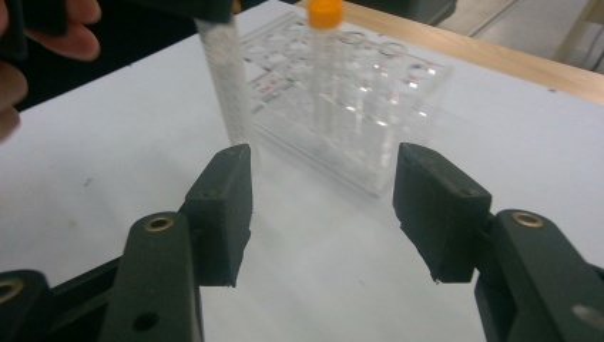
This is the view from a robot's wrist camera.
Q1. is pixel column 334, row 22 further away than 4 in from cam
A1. Yes.

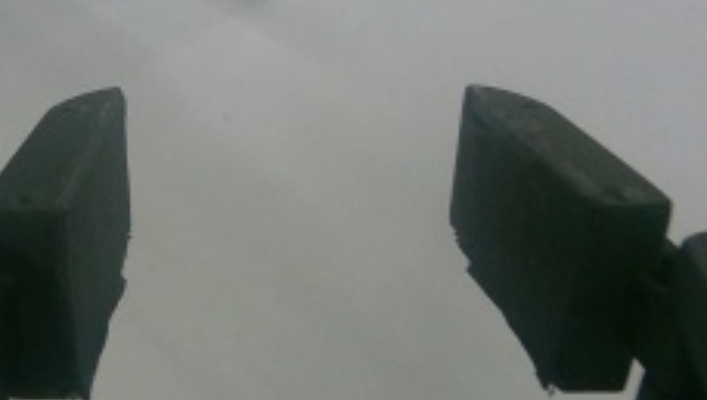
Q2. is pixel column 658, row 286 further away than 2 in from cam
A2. Yes.

